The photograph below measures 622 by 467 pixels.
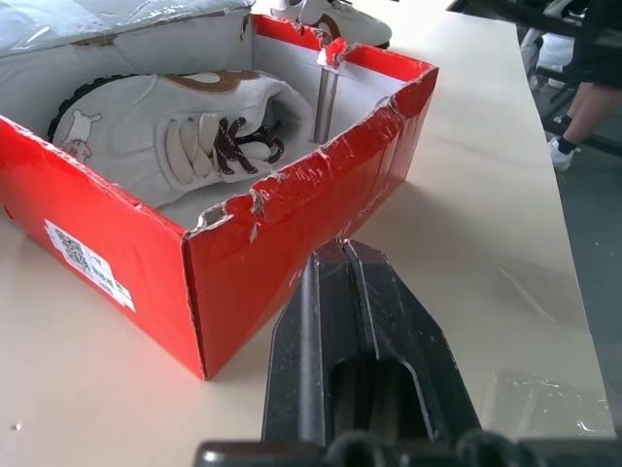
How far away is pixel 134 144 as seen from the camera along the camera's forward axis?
0.626 ft

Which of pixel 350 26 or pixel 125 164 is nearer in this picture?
pixel 125 164

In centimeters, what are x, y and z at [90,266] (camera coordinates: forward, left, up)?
(16.0, 9.2, -1.2)

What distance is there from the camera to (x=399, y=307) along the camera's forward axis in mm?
67

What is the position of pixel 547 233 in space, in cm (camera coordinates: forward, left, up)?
(24.9, -15.4, 0.2)

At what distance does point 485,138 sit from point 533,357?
0.719 feet

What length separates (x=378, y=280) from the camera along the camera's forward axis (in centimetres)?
7.2

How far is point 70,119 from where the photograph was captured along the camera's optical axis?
0.180 m

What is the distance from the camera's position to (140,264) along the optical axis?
0.416 feet

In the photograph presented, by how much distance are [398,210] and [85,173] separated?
0.181m

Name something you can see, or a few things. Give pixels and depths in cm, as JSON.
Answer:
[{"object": "shoe", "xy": [175, 131], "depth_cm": 20.2}]

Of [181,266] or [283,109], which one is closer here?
[181,266]

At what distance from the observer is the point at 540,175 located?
30.1cm

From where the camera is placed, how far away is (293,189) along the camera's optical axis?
14.1cm

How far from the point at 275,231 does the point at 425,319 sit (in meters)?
0.081

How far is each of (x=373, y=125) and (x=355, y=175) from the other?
0.028 meters

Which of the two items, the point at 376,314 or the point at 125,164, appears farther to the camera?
the point at 125,164

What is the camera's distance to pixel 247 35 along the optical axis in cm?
27.7
